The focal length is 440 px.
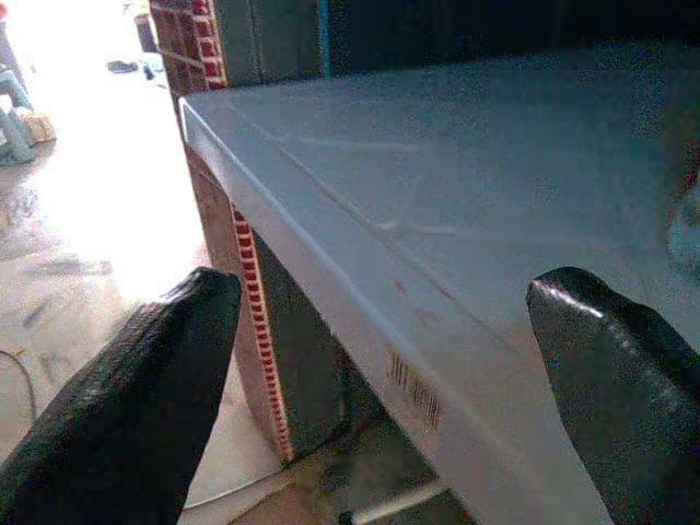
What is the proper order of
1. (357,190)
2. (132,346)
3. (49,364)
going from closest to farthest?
(132,346), (357,190), (49,364)

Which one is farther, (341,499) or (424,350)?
(341,499)

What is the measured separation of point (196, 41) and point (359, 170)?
27.2 cm

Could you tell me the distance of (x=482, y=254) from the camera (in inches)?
7.68

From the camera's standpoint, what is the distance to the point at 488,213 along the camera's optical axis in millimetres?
226

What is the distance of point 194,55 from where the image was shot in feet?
1.47

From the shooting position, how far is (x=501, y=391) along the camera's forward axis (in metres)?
0.13

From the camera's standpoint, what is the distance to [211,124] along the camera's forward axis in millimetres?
349

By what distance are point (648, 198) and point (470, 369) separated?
174 mm

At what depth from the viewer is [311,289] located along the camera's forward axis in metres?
0.21

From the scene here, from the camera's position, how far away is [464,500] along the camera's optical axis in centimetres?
13.7

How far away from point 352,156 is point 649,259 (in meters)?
0.18

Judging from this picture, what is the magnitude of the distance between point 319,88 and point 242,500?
0.74 m

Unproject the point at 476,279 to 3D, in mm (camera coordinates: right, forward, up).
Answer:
(51, 180, -9)

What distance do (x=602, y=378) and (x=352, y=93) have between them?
15.37 inches

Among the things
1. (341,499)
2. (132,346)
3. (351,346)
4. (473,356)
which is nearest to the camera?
(132,346)

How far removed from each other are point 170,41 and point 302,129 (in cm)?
27.0

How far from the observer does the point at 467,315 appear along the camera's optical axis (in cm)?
16.1

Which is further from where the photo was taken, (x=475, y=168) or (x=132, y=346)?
(x=475, y=168)

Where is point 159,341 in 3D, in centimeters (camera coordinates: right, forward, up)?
(-3.0, 6.9, -1.3)

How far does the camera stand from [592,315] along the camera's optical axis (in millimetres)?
80

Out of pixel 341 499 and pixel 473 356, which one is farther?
pixel 341 499

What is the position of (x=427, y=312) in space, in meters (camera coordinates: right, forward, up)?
(0.028, 0.164, -0.020)
